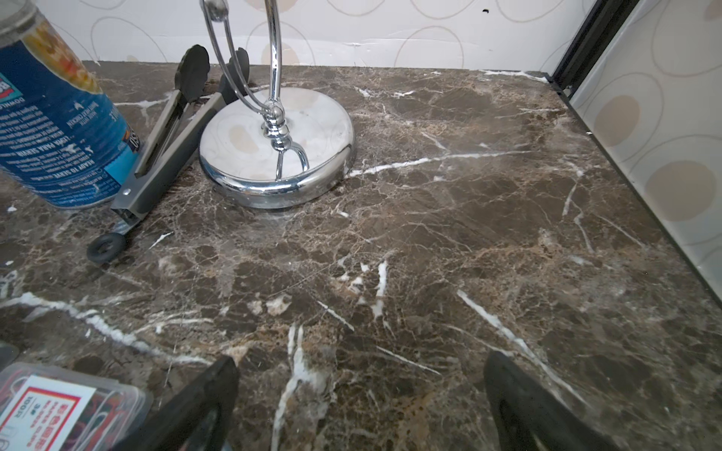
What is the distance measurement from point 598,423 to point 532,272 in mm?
84

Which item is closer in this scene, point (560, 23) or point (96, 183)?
point (96, 183)

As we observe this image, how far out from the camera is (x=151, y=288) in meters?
0.175

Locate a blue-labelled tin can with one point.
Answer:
(59,117)

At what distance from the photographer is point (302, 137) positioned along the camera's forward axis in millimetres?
231

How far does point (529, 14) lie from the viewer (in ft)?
1.097

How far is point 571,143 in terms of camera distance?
0.875 feet

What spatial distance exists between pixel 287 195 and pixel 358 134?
0.109 m

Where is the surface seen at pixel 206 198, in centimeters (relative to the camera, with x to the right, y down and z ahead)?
(-13.3, -2.1, 21.9)

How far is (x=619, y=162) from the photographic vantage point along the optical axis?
12.57 inches

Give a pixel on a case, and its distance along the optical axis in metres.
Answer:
(66, 406), 0.118 metres

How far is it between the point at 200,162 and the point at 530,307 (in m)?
0.280

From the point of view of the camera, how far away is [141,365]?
0.491ft

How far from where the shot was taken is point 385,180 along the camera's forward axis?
0.768 feet

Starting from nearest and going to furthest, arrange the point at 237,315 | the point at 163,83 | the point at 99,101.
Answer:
the point at 237,315
the point at 99,101
the point at 163,83

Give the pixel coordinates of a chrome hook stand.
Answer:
(277,143)

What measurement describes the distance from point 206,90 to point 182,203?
0.564 ft

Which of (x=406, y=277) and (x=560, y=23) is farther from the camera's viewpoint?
(x=560, y=23)

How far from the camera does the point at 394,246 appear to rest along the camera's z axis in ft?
0.645

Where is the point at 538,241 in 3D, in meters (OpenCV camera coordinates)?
(0.143, 0.013, 0.201)
